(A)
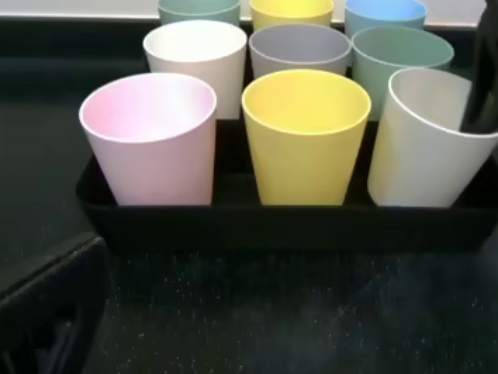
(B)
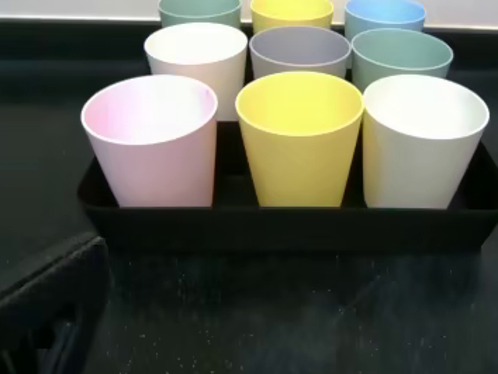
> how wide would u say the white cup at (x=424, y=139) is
2.6 inches
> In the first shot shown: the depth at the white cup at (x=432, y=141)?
10.0 inches
